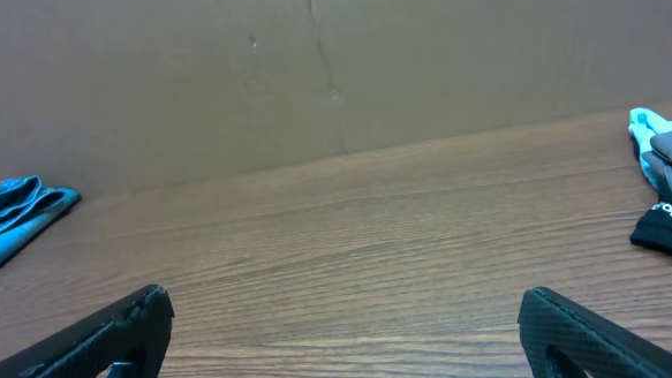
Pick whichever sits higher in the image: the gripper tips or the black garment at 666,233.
The black garment at 666,233.

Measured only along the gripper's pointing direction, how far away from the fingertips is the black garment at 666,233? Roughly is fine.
18 centimeters.

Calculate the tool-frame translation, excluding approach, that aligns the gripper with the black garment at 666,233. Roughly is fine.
Right: 26 centimeters, down: 10 centimeters.

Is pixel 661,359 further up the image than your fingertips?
No.

